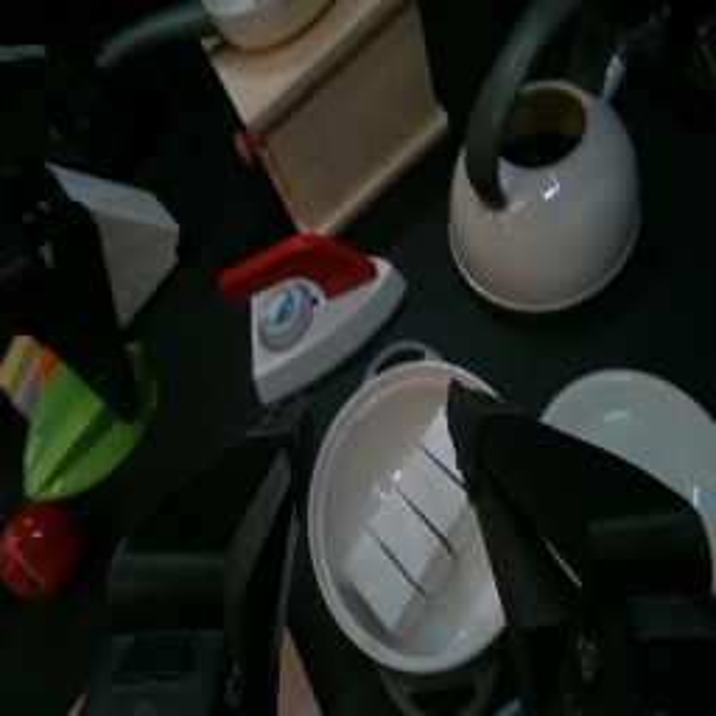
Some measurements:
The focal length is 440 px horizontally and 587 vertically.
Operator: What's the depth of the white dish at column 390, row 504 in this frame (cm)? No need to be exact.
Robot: 24 cm
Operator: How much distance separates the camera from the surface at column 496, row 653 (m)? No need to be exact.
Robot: 0.19 m
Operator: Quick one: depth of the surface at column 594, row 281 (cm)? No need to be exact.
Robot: 28 cm
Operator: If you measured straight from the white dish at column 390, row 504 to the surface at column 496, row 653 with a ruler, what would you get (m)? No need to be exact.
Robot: 0.07 m
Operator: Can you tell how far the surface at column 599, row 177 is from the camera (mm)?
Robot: 265 mm
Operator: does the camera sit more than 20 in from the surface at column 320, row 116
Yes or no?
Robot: no
